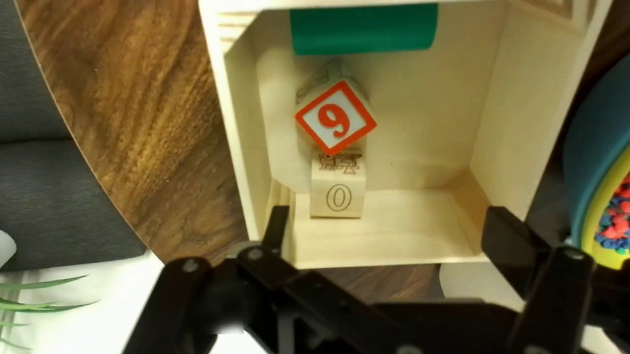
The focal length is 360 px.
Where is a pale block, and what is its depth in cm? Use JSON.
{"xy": [337, 170], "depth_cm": 20.0}
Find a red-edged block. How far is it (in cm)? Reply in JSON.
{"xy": [335, 119], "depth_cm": 17.3}
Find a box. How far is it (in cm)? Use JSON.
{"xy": [469, 97], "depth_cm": 20.1}
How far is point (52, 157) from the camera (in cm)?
89.5
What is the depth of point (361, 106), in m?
0.168
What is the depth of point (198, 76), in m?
0.192
